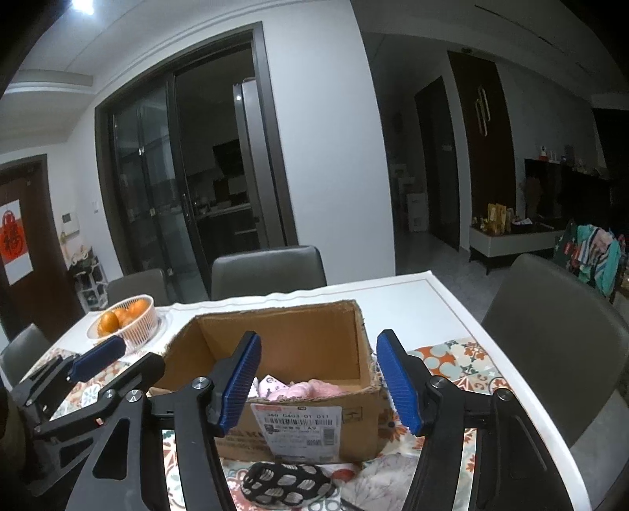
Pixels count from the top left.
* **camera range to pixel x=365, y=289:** 0.62 m
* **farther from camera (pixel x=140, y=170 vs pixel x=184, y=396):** pixel x=140, y=170
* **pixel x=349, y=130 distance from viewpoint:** 1.19 m
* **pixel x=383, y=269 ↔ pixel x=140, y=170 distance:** 1.93 m
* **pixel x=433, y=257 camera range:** 2.49 m
